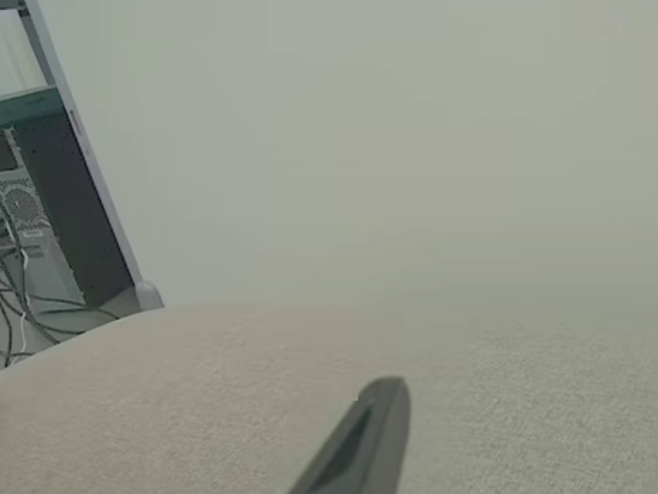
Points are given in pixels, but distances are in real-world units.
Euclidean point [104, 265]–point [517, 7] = 1.445m.
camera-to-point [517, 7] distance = 0.679m.
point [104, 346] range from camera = 0.609m.
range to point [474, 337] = 0.453m.
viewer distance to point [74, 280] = 1.803m.
